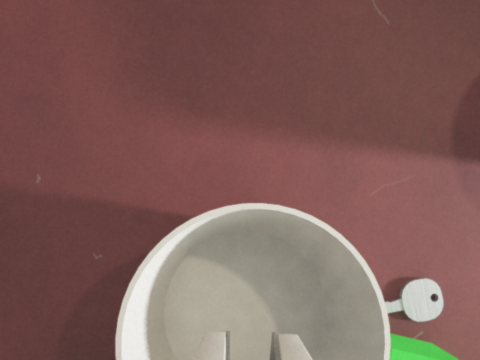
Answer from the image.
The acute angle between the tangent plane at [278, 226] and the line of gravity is 15 deg.
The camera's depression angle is 85 deg.
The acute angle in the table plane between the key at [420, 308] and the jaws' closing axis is 12 deg.
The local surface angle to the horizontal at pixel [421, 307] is 0 deg.
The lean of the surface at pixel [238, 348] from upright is 90 deg.
